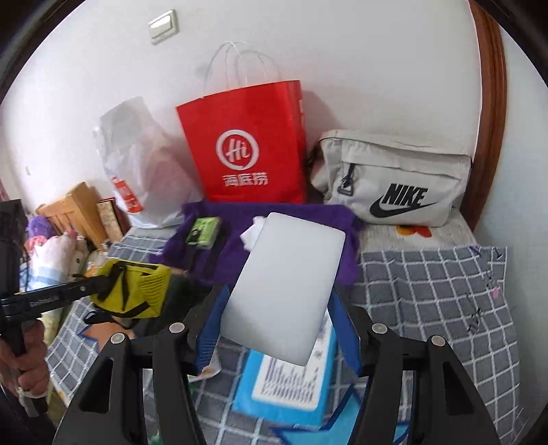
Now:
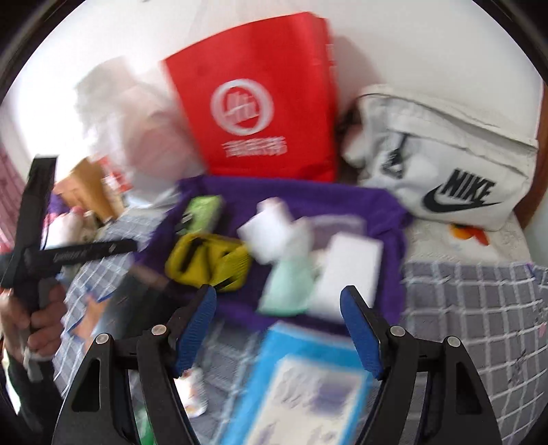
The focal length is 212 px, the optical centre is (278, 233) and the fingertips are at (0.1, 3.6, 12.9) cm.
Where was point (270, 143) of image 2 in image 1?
[257, 176]
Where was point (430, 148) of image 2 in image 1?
[371, 171]
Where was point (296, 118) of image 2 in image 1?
[277, 158]
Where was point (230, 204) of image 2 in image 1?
[226, 223]
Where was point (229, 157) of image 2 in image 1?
[227, 186]
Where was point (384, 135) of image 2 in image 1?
[339, 165]
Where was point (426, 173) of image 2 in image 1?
[369, 189]
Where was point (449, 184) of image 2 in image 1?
[388, 195]
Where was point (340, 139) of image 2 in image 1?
[309, 170]
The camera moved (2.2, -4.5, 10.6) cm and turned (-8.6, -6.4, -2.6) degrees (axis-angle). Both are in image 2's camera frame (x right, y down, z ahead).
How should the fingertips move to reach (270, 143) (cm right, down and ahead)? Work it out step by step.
In image 1: (257, 176)
Lens distortion: small
Without the rotation = (257, 176) rotated by (8.6, 6.4, 2.6) degrees = (284, 140)
Shift in x = 284 - 270 = 14 px
Pixels from centre = 284 - 278 = 6 px
Depth = (focal length × move right - pixels from centre × move ahead) / shift = (212 × 2.2 - 6 × 10.6) / 14 = (466.4 - 63.6) / 14 = 402.8 / 14 = 28.8 cm
Right of the camera ≈ -1.2 cm
Down from the camera ≈ -13.0 cm
Offset = (right, down, depth) - fingertips = (-1.2, -13.0, 28.8) - (0.1, 3.6, 12.9) = (-1.3, -16.6, 15.9) cm
Between the fingers? no
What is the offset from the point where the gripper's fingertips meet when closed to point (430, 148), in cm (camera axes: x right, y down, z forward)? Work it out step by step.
In image 1: (371, 171)
Lens distortion: too large to triangulate
Estimated depth ≈ 19.6 cm
Right of the camera ≈ 18.8 cm
Down from the camera ≈ -10.5 cm
Offset = (right, down, depth) - fingertips = (18.8, -10.5, 19.6) - (0.1, 3.6, 12.9) = (18.7, -14.1, 6.7) cm
Between the fingers? no
